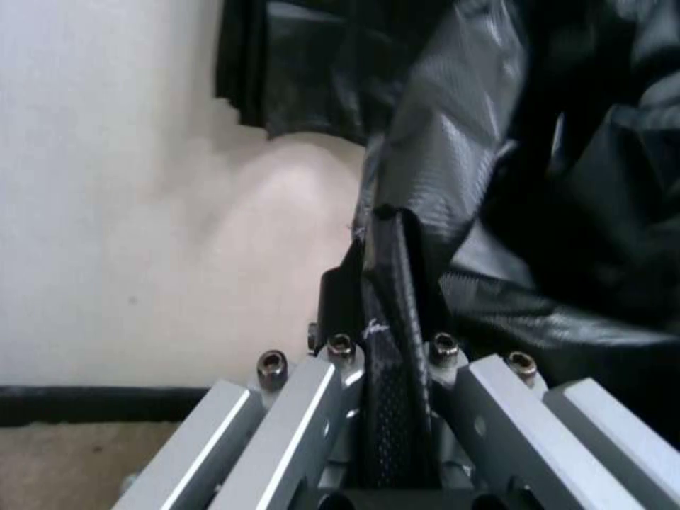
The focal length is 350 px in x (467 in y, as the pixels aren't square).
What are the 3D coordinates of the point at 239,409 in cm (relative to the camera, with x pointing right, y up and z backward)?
(-2.5, -2.8, -8.4)

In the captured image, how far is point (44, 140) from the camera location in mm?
307

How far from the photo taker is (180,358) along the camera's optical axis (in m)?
0.46

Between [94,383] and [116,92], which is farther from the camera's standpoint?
[94,383]

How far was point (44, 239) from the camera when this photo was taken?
34.7 cm

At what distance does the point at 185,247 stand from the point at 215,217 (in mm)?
45

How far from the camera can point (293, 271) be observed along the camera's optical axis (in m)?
0.45

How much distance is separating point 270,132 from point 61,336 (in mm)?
324

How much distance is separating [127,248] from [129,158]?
8.2 centimetres

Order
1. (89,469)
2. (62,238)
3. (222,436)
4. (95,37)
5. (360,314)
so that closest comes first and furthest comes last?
(222,436)
(360,314)
(95,37)
(62,238)
(89,469)

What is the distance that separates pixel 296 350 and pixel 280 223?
16.8cm

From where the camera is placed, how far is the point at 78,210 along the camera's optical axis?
342 millimetres

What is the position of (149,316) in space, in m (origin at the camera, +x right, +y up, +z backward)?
(-0.235, -0.054, -0.420)

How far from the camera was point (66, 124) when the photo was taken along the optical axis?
306 millimetres

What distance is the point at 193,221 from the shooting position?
0.38 meters

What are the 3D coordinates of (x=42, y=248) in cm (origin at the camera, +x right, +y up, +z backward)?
(-30.5, 0.6, -35.0)

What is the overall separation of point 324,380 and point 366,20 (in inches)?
10.33

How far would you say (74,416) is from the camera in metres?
0.45

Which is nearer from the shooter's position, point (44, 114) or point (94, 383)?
point (44, 114)

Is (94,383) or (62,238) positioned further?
(94,383)

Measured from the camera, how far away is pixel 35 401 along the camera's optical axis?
42.8 centimetres

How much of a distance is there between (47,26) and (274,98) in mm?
183

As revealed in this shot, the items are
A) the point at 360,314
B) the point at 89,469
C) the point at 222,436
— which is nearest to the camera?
the point at 222,436
